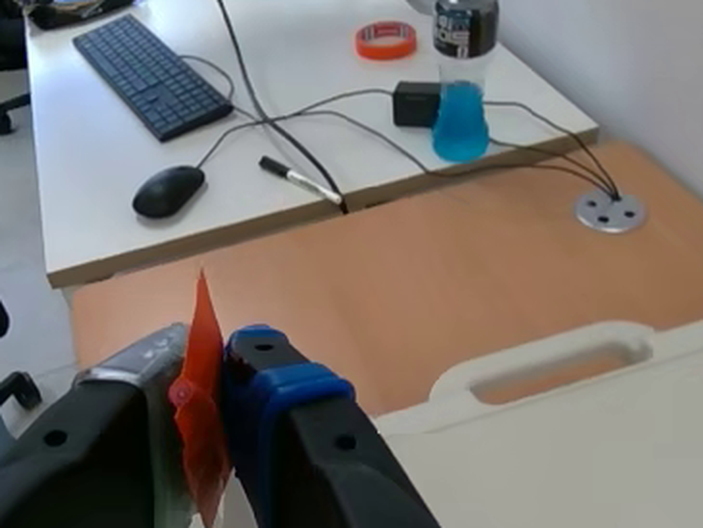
**Quick one: depth of the spot at pixel <16, 511>?**
about 7.1 centimetres

**Tell me the distance between the camera and the spot at pixel <555, 78>.**
about 109.5 centimetres

**how far between the spot at pixel <160, 475> and the spot at pixel <492, 124>**
about 94.0 centimetres

